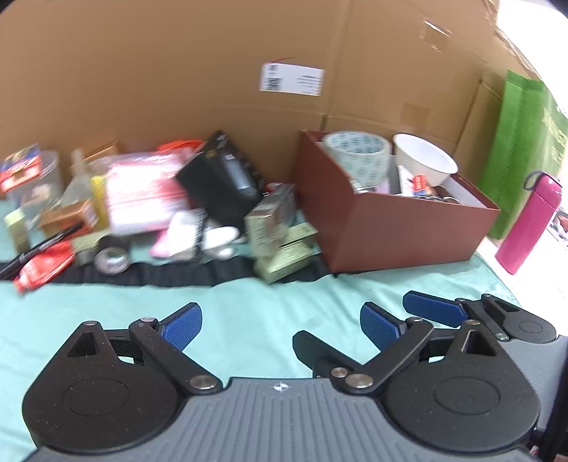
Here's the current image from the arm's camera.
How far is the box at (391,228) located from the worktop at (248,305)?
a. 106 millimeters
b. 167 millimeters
b.
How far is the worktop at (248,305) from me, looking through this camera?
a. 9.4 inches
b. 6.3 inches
a.
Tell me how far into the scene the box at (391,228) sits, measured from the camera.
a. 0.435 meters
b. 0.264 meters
b.
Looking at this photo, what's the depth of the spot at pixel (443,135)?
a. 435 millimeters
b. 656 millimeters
a.
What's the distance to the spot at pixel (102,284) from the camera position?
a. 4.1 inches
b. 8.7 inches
b.
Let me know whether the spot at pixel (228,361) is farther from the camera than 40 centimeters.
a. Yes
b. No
b.
